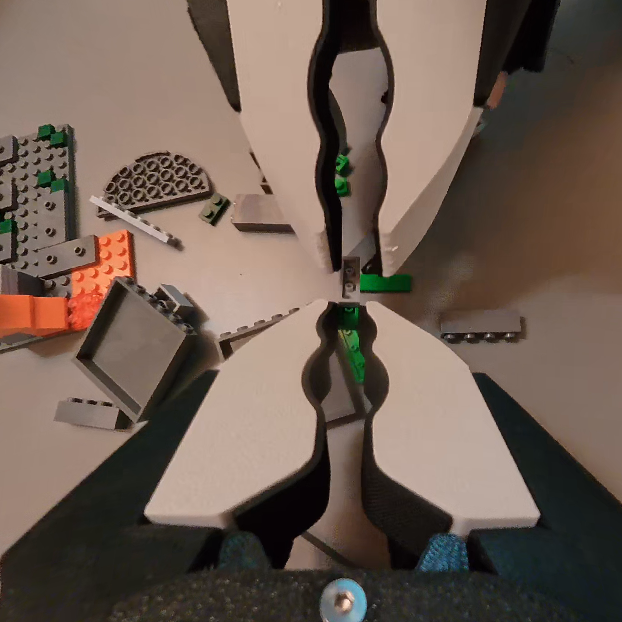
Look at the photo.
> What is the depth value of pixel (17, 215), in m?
0.242
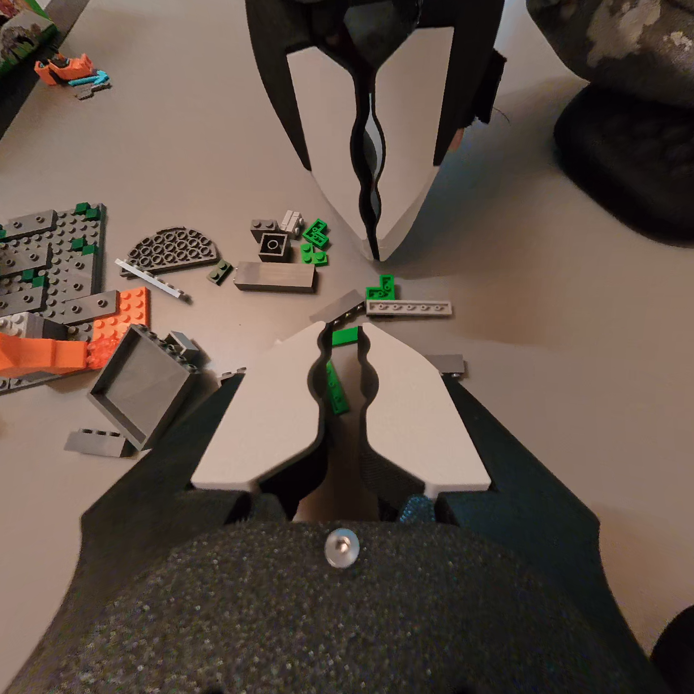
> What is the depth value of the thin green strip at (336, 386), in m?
0.158
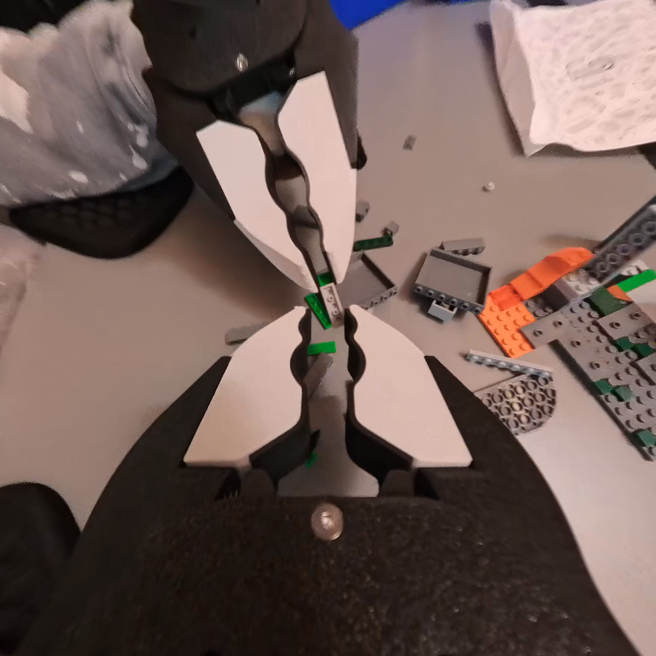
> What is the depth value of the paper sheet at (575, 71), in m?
0.299
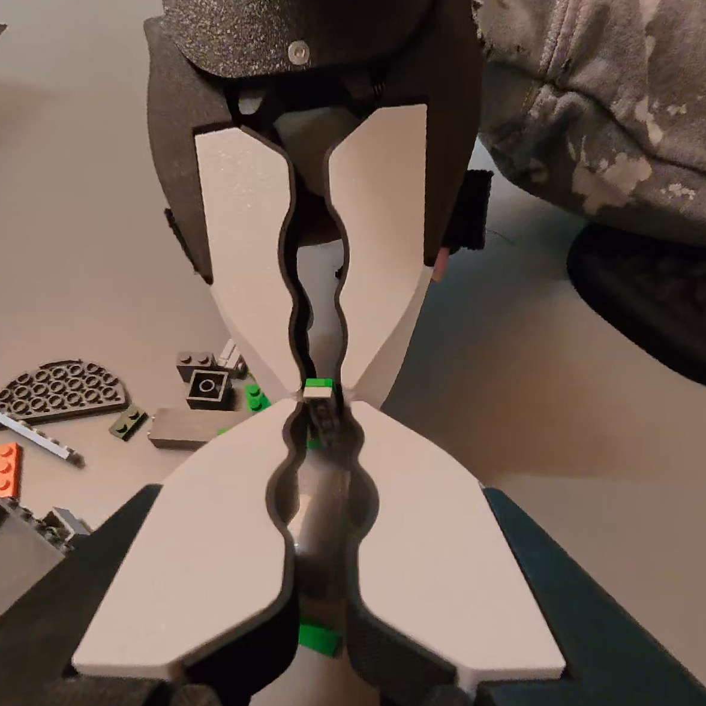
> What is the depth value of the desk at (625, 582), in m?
0.172
